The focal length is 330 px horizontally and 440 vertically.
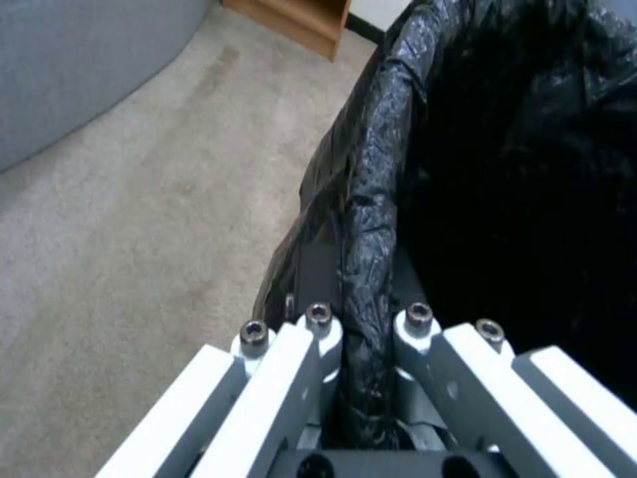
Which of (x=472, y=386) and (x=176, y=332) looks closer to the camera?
(x=472, y=386)

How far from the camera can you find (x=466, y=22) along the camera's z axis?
5.45 inches

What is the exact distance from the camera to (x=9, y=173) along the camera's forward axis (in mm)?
480

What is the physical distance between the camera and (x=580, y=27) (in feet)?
0.48

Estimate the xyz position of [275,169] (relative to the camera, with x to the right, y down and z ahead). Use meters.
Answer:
(-0.094, -0.109, 0.705)

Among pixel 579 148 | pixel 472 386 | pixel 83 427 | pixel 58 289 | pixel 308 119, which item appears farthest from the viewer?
pixel 308 119

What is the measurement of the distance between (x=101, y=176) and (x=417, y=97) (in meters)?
0.58

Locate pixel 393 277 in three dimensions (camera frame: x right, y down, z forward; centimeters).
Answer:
(2.3, 0.9, 10.0)

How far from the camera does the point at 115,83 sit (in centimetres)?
61.6

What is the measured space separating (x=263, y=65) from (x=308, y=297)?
0.93 m

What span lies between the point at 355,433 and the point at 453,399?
2.7 cm

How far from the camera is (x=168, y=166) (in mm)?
601

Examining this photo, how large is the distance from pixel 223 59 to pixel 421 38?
0.87 metres

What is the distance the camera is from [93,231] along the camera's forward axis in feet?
1.58

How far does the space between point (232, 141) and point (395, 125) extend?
2.125ft

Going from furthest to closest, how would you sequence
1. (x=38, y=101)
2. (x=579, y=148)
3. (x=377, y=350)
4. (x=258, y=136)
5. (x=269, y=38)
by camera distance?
(x=269, y=38)
(x=258, y=136)
(x=38, y=101)
(x=579, y=148)
(x=377, y=350)

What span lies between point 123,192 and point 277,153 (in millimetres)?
319

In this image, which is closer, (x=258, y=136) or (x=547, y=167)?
(x=547, y=167)

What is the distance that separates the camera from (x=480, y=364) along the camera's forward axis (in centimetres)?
6.9

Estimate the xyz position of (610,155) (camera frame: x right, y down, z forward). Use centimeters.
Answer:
(15.4, -3.2, 17.1)

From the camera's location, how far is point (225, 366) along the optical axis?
7.8 centimetres

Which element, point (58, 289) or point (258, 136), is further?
point (258, 136)

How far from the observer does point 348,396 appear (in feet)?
0.29
